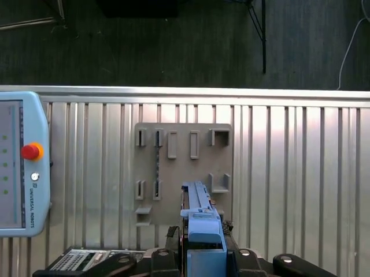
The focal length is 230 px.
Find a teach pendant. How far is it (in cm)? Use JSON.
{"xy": [20, 167], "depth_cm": 45.7}
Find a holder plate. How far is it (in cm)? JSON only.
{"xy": [182, 167], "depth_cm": 48.5}
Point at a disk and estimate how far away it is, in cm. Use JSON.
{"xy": [199, 204], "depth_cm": 18.6}
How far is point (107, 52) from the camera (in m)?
1.315
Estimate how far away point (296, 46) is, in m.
1.313
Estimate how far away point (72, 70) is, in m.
1.317
